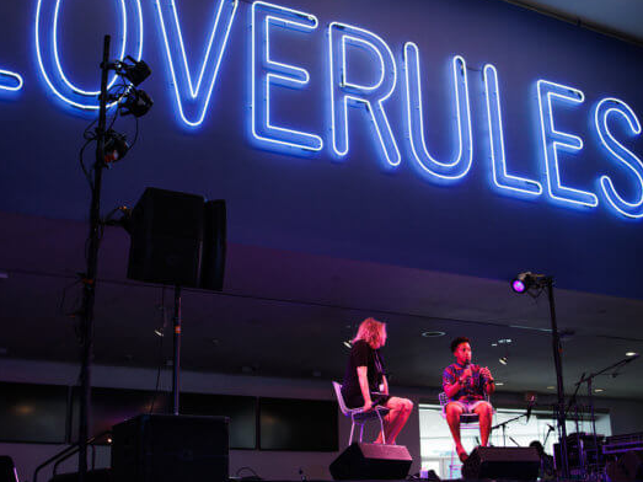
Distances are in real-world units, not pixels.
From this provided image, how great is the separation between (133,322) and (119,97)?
5.19m

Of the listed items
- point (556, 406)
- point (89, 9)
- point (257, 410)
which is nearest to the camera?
point (89, 9)

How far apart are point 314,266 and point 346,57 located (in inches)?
85.6

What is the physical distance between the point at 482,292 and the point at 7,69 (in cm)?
493

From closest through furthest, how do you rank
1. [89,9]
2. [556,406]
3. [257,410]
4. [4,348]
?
[89,9], [556,406], [4,348], [257,410]

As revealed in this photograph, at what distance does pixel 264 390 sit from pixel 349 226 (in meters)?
7.01

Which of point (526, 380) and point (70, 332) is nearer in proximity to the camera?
point (70, 332)

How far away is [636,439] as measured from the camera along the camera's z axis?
24.3 feet

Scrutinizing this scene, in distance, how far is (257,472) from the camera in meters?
12.8

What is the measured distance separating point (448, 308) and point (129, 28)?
456 centimetres

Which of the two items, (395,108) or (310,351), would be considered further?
(310,351)

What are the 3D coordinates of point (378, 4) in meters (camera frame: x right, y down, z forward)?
(0.59, -2.47, 8.13)

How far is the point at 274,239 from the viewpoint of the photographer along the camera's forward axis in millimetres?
6616

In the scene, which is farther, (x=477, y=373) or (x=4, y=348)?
(x=4, y=348)

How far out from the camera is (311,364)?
12632 mm

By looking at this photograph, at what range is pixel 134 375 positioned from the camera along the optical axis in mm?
12535

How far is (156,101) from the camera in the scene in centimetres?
656

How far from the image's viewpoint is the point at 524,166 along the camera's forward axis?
8305 mm

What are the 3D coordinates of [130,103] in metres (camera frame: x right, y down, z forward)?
(-1.15, -0.83, 4.68)

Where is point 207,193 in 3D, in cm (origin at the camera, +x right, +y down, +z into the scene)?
(-96, -40, 649)

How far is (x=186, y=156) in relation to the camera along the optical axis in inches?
257

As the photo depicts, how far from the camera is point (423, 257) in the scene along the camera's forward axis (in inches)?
287

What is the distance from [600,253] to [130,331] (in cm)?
580
